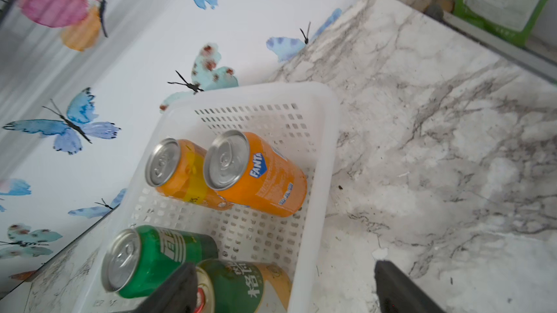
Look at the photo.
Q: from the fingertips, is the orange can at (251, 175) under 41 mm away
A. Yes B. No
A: B
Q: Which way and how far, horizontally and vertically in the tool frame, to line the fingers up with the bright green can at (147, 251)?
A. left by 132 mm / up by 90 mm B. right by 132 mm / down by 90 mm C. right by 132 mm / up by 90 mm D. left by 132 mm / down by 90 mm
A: D
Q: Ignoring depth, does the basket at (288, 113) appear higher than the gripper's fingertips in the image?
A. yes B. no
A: A
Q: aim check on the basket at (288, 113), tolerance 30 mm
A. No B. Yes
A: B
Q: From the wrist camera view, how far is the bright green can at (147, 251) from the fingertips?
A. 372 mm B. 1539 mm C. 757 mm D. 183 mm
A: D
